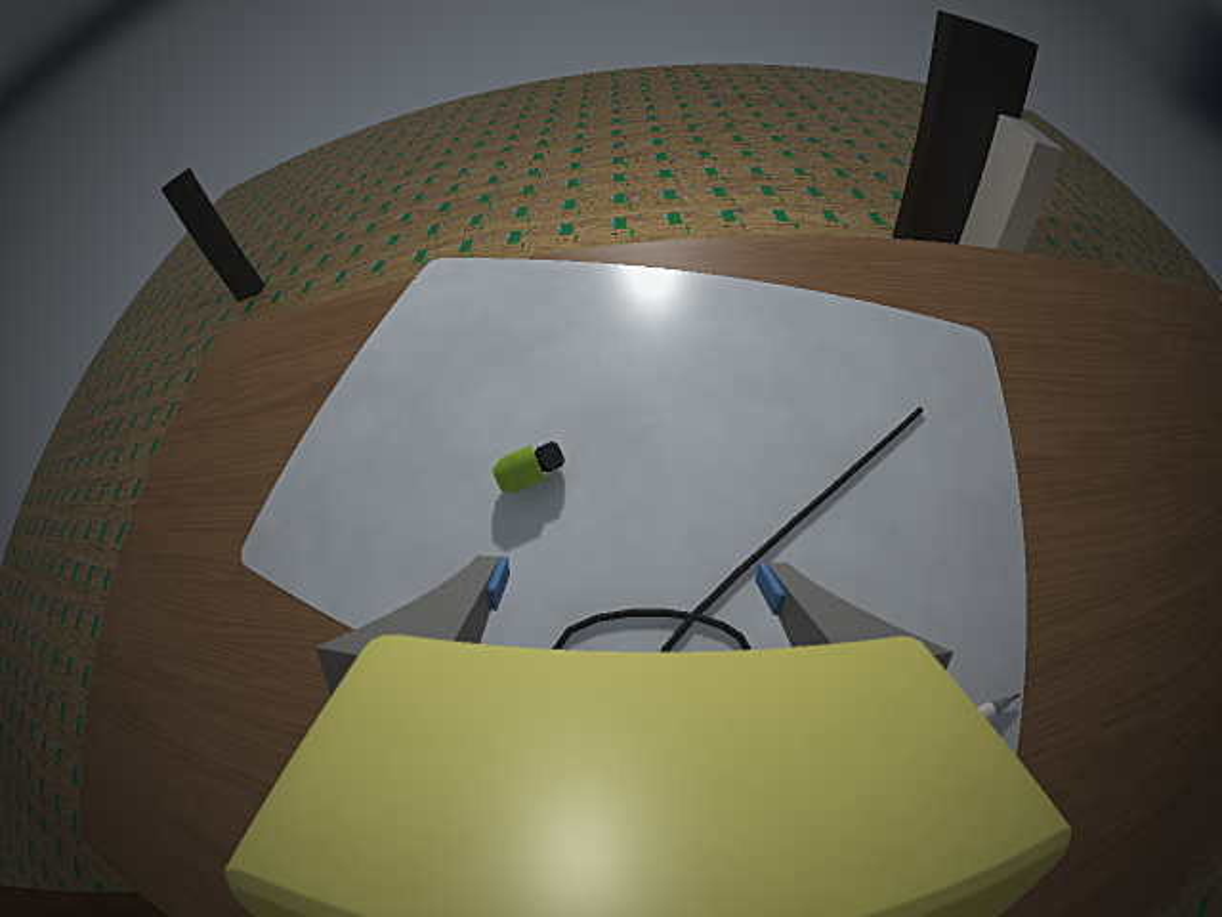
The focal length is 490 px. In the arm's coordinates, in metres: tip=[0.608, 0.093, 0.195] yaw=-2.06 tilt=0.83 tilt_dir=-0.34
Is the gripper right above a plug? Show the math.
Plug: at (527, 467)
Going straight down, the gripper lands at: (652, 638)
Offset right in the picture ≈ -0.064 m
Offset up in the picture ≈ 0.087 m
Picture right, in the arm's axes = (cos(yaw), sin(yaw)) = (cos(-2.06), sin(-2.06)) = (-0.470, -0.883)
Picture up, in the arm's axes = (-sin(yaw), cos(yaw)) = (0.883, -0.470)
Move = offset right * picture right + offset up * picture up = -0.064 * (-0.470, -0.883) + 0.087 * (0.883, -0.470) = (0.107, 0.016) m
New position = tip + move = (0.608, 0.093) + (0.107, 0.016) = (0.715, 0.109) m
Length of the move = sqrt(0.107^2 + 0.016^2) = 0.108 m
Lined up (within 0.02 m)? 0.108 >= 0.02, so no
